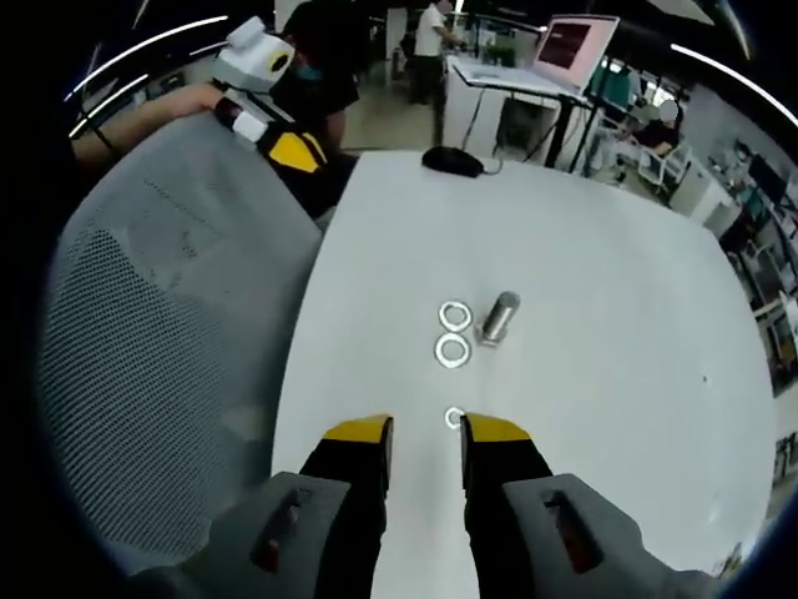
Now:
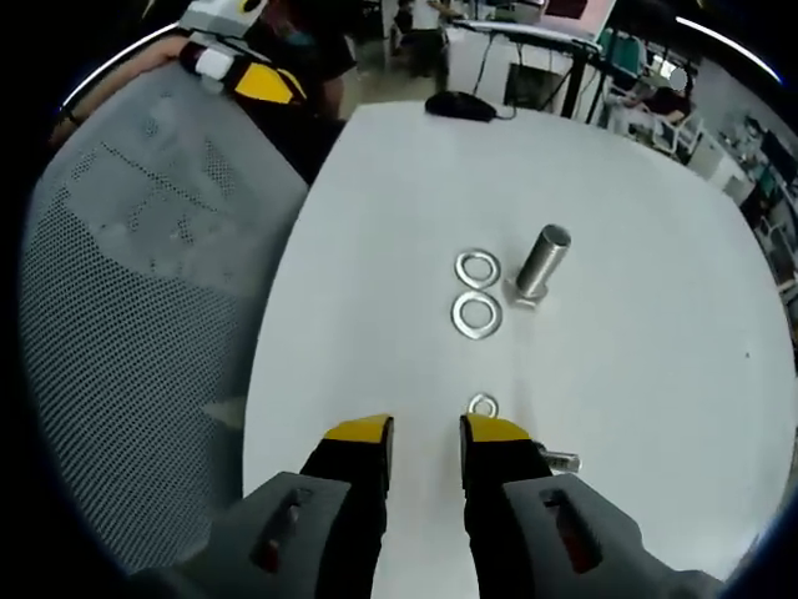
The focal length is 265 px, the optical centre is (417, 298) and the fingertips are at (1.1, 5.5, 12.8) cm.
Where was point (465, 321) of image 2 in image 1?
[445, 355]
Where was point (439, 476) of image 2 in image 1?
[435, 480]
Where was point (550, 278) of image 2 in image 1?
[508, 324]
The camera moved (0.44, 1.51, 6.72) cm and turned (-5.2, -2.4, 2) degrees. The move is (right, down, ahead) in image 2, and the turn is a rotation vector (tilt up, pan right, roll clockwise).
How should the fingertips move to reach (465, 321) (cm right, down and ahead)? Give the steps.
In image 1: (445, 355)
Lens distortion: small
Without the rotation = (445, 355) rotated by (5.2, 2.4, -2) degrees = (457, 329)
Disparity in x = 457 - 465 = -8 px, too small to triangulate
Depth ~ 18.0 cm
Right of the camera = (x - centre x) * depth / focal length = (465 - 417) * 18.0 / 265 = 3.3 cm
Down from the camera = (y - centre y) * depth / focal length = (321 - 298) * 18.0 / 265 = 1.6 cm
Offset = (right, down, depth) - fingertips = (3.3, 1.6, 18.0) - (1.1, 5.5, 12.8) = (2.2, -3.9, 5.2) cm
Would closing now pinch that exact spot? no
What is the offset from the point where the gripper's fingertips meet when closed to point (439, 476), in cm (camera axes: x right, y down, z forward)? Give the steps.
In image 1: (435, 480)
Lens distortion: too large to triangulate
Depth ~ 13.3 cm
Right of the camera ~ 1.3 cm
Down from the camera ~ 10.7 cm
Offset = (right, down, depth) - fingertips = (1.3, 10.7, 13.3) - (1.1, 5.5, 12.8) = (0.2, 5.2, 0.5) cm
Would closing now pinch that exact spot? no
